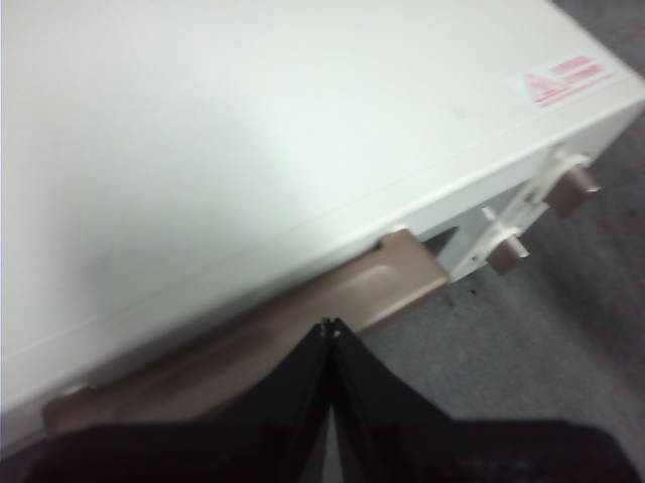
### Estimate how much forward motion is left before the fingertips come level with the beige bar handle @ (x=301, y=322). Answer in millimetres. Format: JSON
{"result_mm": 30}

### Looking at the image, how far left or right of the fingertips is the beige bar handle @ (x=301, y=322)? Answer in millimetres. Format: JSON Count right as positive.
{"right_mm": -11}

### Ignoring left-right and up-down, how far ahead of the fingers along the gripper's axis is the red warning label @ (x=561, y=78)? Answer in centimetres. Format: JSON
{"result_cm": 11.4}

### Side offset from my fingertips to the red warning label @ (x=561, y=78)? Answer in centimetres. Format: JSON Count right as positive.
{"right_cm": 10.3}

